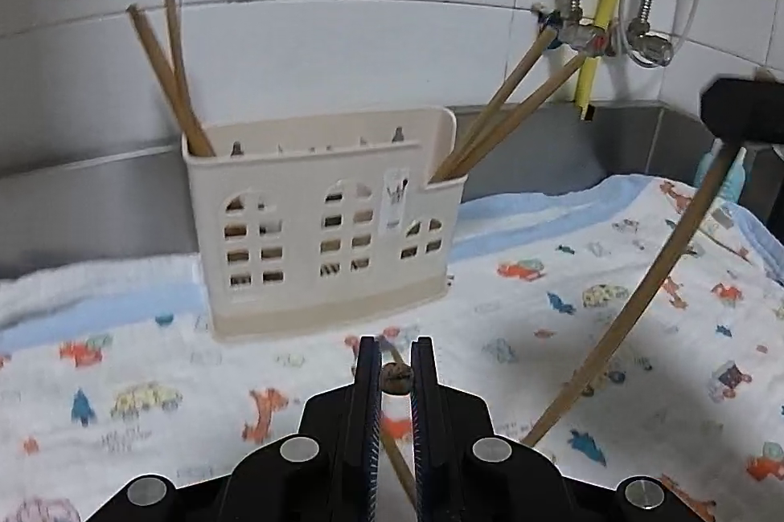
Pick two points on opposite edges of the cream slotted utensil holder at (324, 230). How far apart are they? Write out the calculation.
True size ≈ 15.3 cm
Edges: (318, 115), (336, 324)
Size in the image = sqrt((336 - 318)^2 + (324 - 115)^2) = 210 px
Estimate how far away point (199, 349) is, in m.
0.32
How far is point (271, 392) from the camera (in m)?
0.30
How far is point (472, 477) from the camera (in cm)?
7.6
